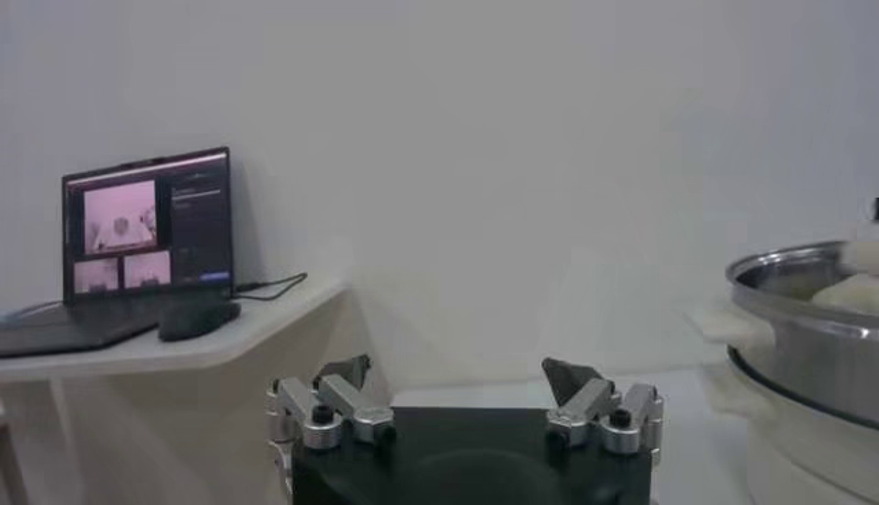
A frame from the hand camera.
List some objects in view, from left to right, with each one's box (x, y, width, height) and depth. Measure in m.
1. black laptop: [0, 147, 233, 210]; 0.803 m
2. black computer mouse: [158, 301, 82, 41]; 0.521 m
3. white electric steamer pot: [689, 243, 190, 262]; 0.317 m

